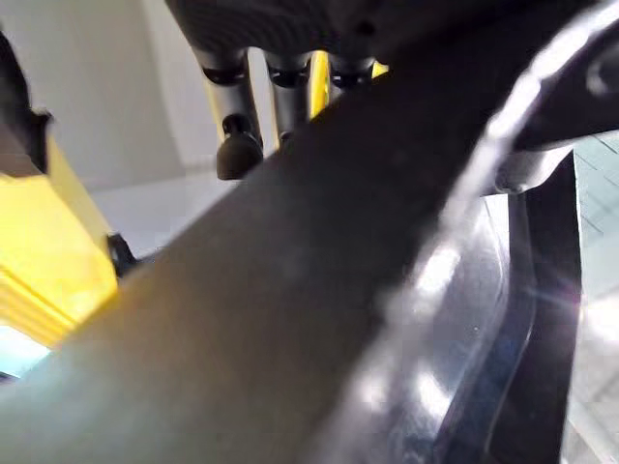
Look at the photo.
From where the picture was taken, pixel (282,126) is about 138 millimetres away.
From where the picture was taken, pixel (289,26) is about 73 millimetres away.
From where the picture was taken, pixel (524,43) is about 51 millimetres away.
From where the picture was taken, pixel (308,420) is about 33 millimetres away.
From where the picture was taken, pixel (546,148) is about 72 millimetres away.
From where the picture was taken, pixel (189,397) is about 37 millimetres away.
